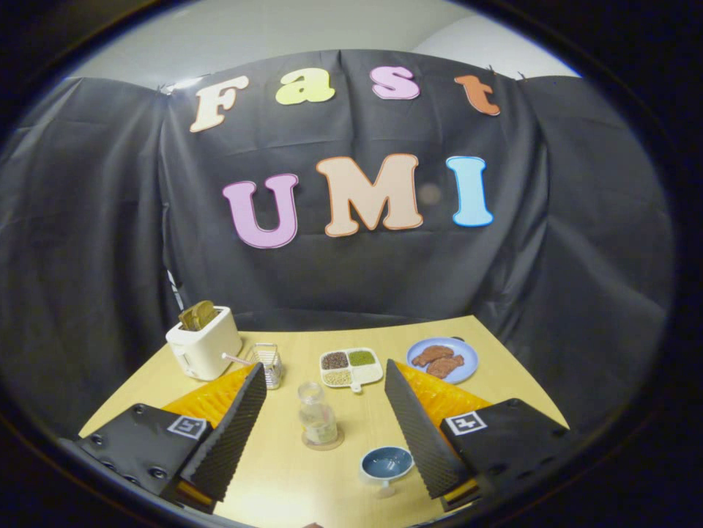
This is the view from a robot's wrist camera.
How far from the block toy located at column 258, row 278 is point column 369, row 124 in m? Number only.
No block toy in this image
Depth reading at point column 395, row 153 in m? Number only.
0.764
